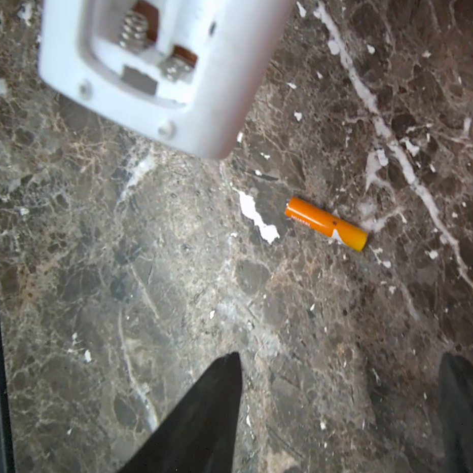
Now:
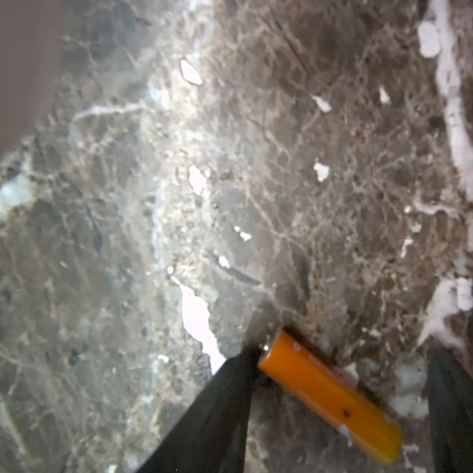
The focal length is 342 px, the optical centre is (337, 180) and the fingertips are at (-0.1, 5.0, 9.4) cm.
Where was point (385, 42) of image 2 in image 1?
[314, 53]
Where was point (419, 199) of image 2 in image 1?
[347, 117]
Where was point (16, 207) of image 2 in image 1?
[147, 171]
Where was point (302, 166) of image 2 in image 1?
[288, 116]
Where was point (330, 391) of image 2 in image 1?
[323, 216]
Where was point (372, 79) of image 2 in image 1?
[312, 69]
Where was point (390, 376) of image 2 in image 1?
[356, 211]
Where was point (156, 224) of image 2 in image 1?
[221, 162]
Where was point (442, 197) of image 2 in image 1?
[358, 113]
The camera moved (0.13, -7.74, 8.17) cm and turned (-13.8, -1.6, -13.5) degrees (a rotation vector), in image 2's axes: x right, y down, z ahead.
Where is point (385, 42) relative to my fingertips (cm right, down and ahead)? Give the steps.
Same point in image 1: (314, 53)
Lens distortion: small, but non-square pixels can throw off triangulation
Estimated depth: about 8.7 cm
Right of the camera: about 1.2 cm
Down from the camera: about -3.3 cm
Offset = (right, down, depth) - fingertips = (1.2, -3.3, 8.7) - (-0.1, 5.0, 9.4) = (1.3, -8.3, -0.7) cm
Would the fingertips close on that exact spot? no
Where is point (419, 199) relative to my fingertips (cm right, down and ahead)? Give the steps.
Same point in image 1: (347, 117)
Lens distortion: small
Corrected for the turn = (347, 117) rotated by (13.8, 1.6, 13.5) degrees = (383, 32)
Disparity in y = 32 - 199 = -167 px
Pixels from centre = 32 - 180 = -148 px
Depth = (focal length * move down - pixels from centre * move ahead) / disparity = (342 * (-7.74) - (-148) * 8.17) / (-167) = (-2647.08 - (-1209.16)) / (-167) = -1437.92 / (-167) = 8.6 cm
Right of the camera = (x - centre x) * depth / focal length = (419 - 337) * 8.6 / 342 = 2.1 cm
Down from the camera = (y - centre y) * depth / focal length = (199 - 180) * 8.6 / 342 = 0.5 cm
Offset = (right, down, depth) - fingertips = (2.1, 0.5, 8.6) - (-0.1, 5.0, 9.4) = (2.2, -4.5, -0.8) cm
Would the fingertips close on that exact spot? no
